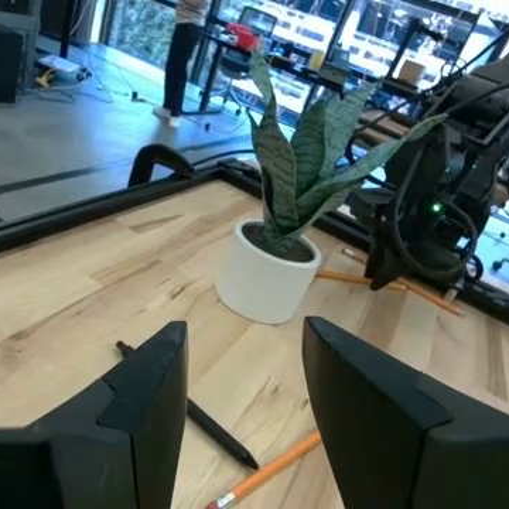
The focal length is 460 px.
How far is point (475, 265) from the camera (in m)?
0.727
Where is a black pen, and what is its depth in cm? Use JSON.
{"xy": [204, 422], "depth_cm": 33.7}
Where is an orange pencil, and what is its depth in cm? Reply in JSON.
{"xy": [255, 481], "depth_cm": 30.9}
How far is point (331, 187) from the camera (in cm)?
42.5
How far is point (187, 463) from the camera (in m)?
0.310
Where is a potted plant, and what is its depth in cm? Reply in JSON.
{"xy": [267, 275], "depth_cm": 45.0}
